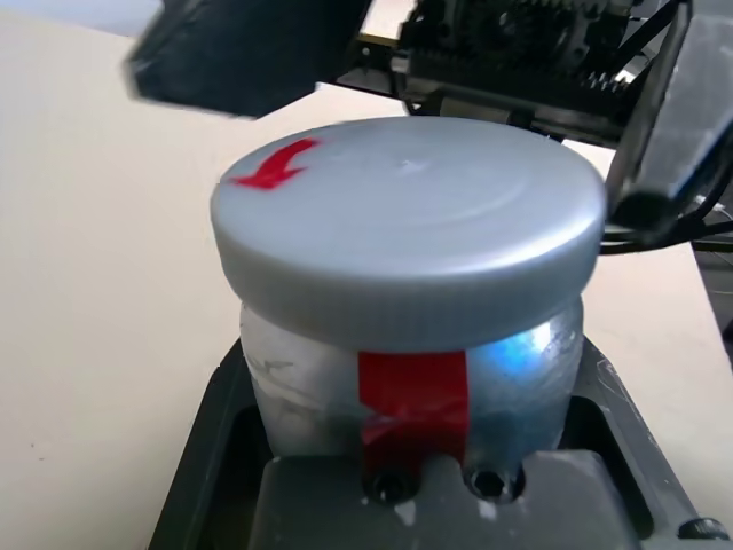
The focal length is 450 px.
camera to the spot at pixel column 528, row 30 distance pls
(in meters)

about 0.122 m

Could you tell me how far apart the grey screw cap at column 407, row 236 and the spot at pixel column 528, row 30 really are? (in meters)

about 0.096 m

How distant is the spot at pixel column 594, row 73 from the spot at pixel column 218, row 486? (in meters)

about 0.134 m

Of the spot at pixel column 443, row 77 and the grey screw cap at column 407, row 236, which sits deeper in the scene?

the spot at pixel column 443, row 77

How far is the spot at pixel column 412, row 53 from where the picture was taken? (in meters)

about 0.138 m

